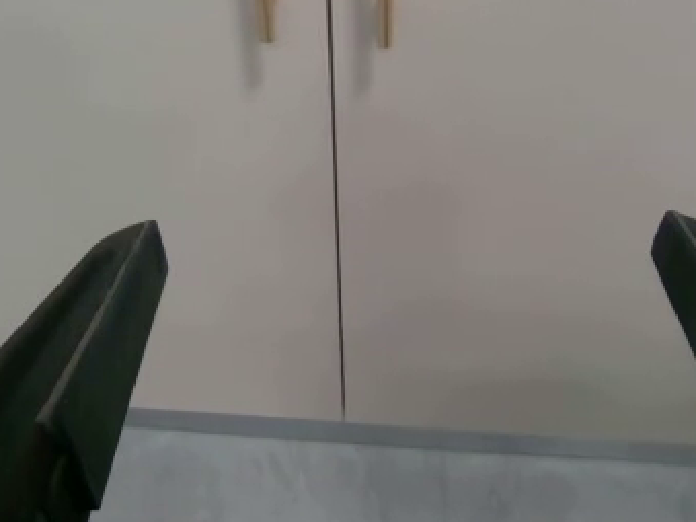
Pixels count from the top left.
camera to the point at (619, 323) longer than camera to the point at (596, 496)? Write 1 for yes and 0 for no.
0
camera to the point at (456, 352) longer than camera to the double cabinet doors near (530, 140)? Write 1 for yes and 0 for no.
1
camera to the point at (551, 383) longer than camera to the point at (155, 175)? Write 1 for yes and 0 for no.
1
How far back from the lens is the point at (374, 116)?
Estimated at 498 millimetres.
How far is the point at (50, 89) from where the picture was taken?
The camera is 513 millimetres from the point at (50, 89).
